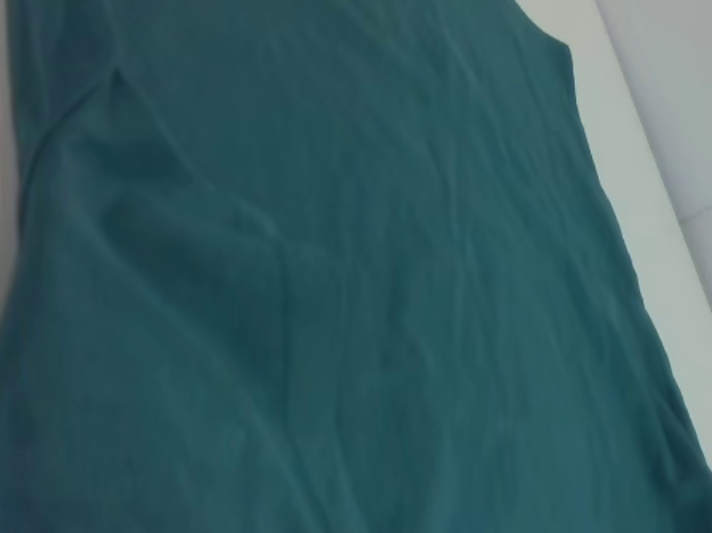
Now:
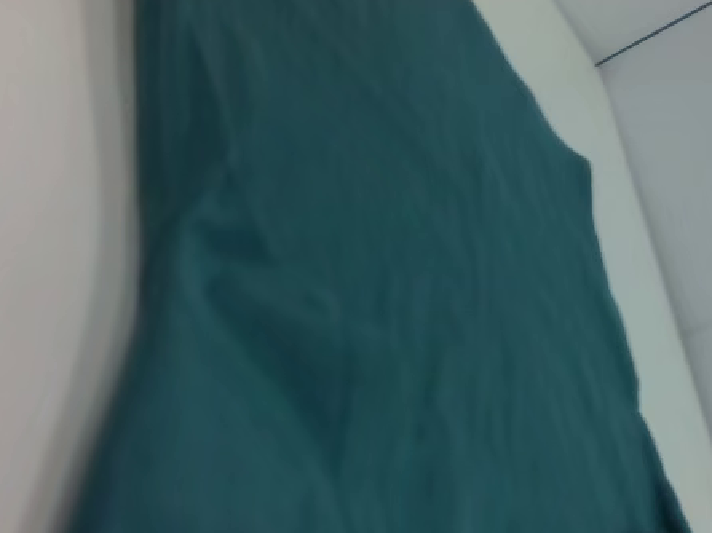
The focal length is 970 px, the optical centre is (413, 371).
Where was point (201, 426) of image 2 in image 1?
[103, 381]
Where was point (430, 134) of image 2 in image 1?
[380, 24]
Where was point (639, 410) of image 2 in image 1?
[638, 307]
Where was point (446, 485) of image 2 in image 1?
[420, 414]
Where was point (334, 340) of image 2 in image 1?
[269, 265]
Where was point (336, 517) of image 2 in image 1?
[286, 466]
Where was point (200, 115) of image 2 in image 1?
[74, 11]
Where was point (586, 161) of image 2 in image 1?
[565, 47]
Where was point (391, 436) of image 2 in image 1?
[351, 366]
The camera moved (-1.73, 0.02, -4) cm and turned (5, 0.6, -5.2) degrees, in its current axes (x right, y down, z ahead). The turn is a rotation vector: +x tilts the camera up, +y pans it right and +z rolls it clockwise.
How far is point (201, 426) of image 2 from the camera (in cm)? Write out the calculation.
Match in image 1: (103, 381)
Lens distortion: small
With the camera's turn undone = (103, 381) rotated by (-5, -0.6, 5.2) degrees = (87, 437)
Parallax in x = 87 - 201 = -114 px
Pixels from centre = 87 - 413 = -326 px
Depth = (focal length * move right - pixels from centre * move ahead) / parallax = (970 * (-1.73) - (-326) * (-4)) / (-114) = (-1678.1 - 1304) / (-114) = -2982.1 / (-114) = 26.2 cm
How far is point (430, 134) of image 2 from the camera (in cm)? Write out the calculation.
Match in image 1: (380, 24)
Lens distortion: small
With the camera's turn undone = (380, 24) rotated by (-5, -0.6, 5.2) degrees = (398, 115)
Parallax in x = 398 - 430 = -32 px
Pixels from centre = 398 - 413 = -15 px
Depth = (focal length * move right - pixels from centre * move ahead) / parallax = (970 * (-1.73) - (-15) * (-4)) / (-32) = (-1678.1 - 60) / (-32) = -1738.1 / (-32) = 54.3 cm
